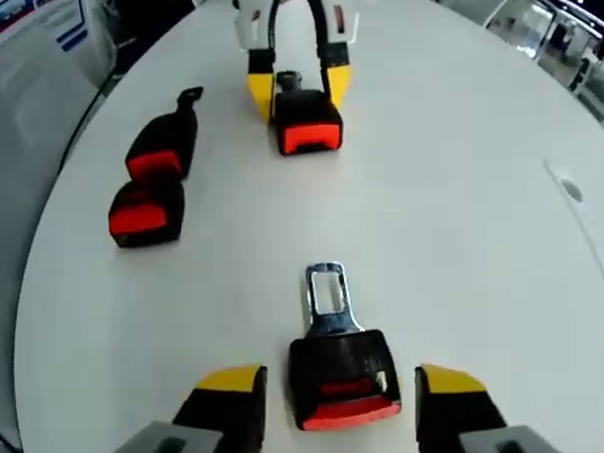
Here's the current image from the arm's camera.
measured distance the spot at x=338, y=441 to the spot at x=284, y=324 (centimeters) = 7.3
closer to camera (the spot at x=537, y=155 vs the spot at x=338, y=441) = spot at x=338, y=441
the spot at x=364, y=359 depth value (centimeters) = 10.9
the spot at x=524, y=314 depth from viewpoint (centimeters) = 14.8
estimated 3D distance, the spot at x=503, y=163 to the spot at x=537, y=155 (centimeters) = 9.7
